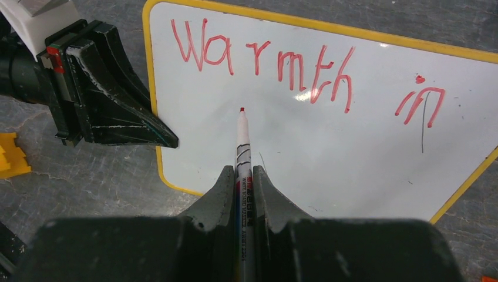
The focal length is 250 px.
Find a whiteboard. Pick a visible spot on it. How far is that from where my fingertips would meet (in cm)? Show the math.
Where the fingertips would meet: pixel (245, 171), depth ≈ 14.9 cm
Whiteboard: pixel (336, 149), depth ≈ 23.0 cm
Forward = object depth - fingertip depth = 23.0 - 14.9 = 8.1 cm
Right of the fingertips ≈ 8.1 cm
Down from the fingertips ≈ -1.0 cm
Straight-line distance = sqrt(forward^2 + right^2 + down^2) = sqrt(8.1^2 + 8.1^2 + (-1.0)^2) = 11.5 cm
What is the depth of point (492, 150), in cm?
19.8
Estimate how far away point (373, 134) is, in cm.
21.4
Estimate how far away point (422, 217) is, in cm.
24.9
